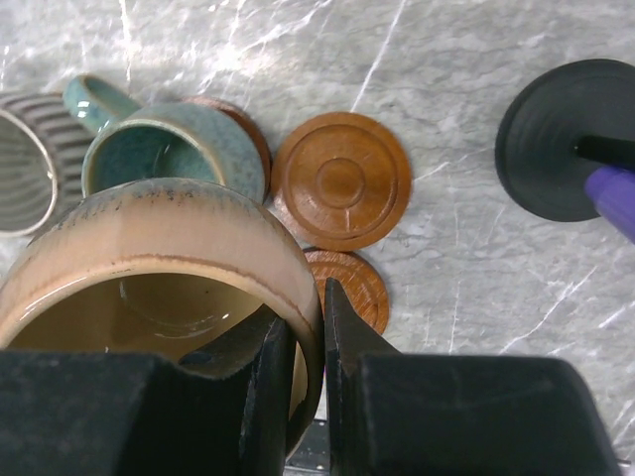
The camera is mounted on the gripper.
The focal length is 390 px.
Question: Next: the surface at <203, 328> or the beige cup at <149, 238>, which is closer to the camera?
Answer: The beige cup at <149, 238>.

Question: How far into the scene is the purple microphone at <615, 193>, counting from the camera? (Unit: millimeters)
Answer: 221 millimeters.

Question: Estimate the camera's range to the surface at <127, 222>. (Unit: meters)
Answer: 0.096 meters.

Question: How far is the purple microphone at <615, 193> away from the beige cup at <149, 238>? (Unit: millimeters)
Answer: 246 millimeters.

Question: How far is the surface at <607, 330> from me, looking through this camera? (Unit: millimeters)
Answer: 332 millimeters.

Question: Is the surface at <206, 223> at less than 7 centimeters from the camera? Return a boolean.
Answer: False

